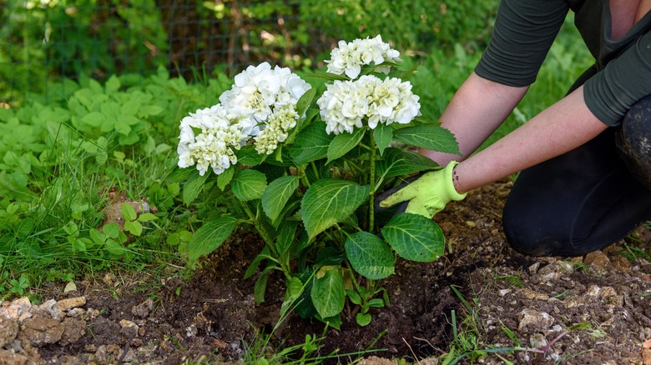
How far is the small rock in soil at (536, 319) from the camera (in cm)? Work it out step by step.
Opposite edges: (518, 319), (554, 321)
True size ≈ 10.0 cm
Size in pixels = √((554 − 518)² + (321 − 319)²) = 36 px
Focal length ≈ 700 px
Depth = focal length × true size ÷ size in pixels = 700 × 10.0 ÷ 36 = 194.4 cm
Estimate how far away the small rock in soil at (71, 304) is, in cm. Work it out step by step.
Opposite edges: (57, 307), (85, 298)
True size ≈ 8.7 cm
Size in pixels = √((85 − 57)² + (307 − 298)²) = 29 px
Depth = focal length × true size ÷ size in pixels = 700 × 8.7 ÷ 29 = 210.0 cm
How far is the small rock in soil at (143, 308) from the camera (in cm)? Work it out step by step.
Opposite edges: (132, 314), (154, 302)
True size ≈ 7.1 cm
Size in pixels = √((154 − 132)² + (314 − 302)²) = 25 px
Depth = focal length × true size ÷ size in pixels = 700 × 7.1 ÷ 25 = 198.8 cm
